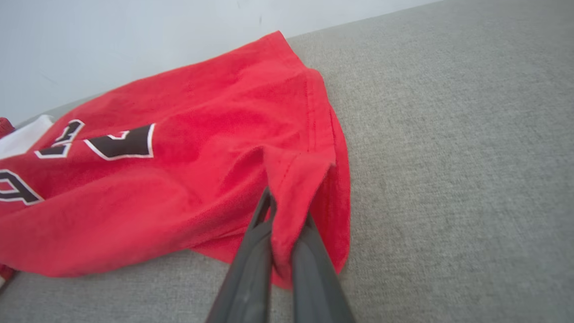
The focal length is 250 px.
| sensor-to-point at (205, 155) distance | 18 centimeters |
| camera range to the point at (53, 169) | 17 centimeters |
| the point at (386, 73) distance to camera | 20 centimeters |
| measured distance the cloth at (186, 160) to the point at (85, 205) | 7 centimeters |
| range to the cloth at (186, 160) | 18 centimeters |
